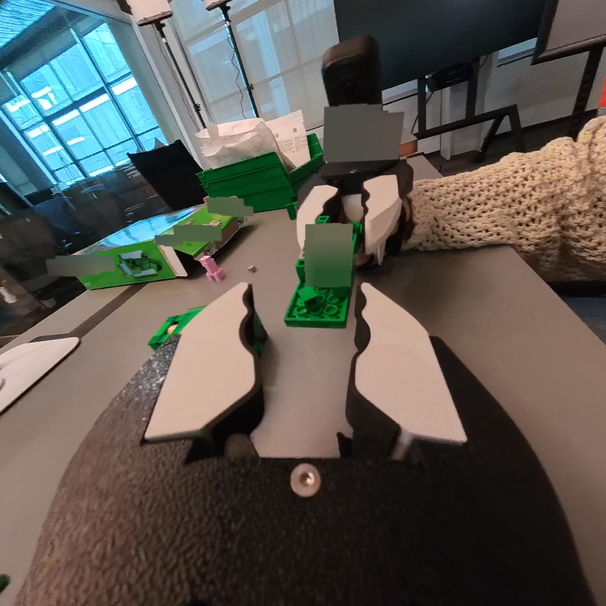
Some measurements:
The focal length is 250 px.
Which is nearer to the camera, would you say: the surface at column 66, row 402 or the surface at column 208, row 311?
surface at column 208, row 311
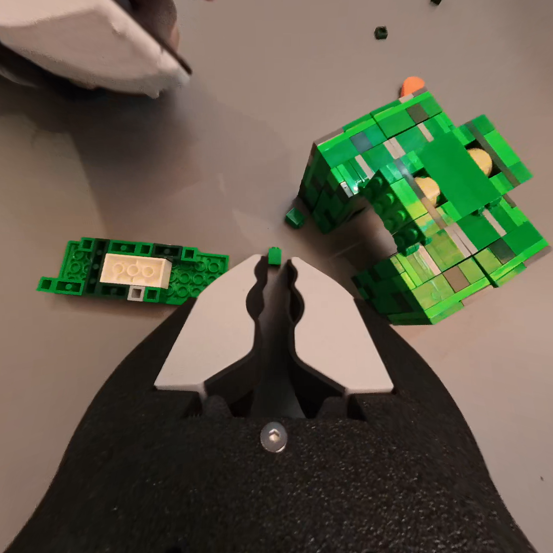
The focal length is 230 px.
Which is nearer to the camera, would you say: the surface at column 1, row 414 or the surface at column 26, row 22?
surface at column 26, row 22
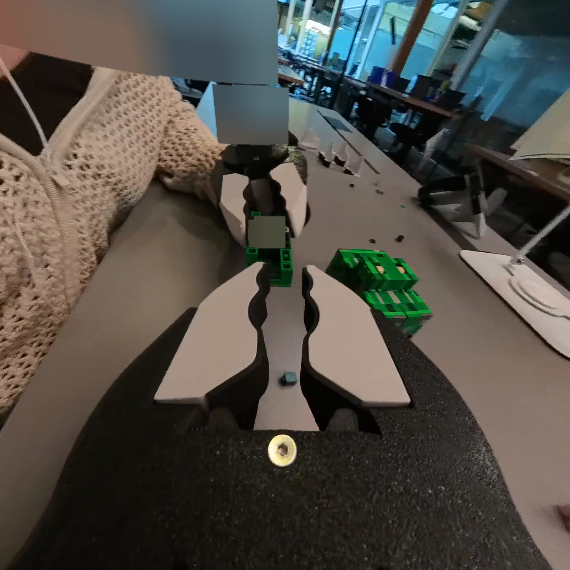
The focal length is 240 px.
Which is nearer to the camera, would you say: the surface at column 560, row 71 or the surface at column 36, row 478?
surface at column 36, row 478
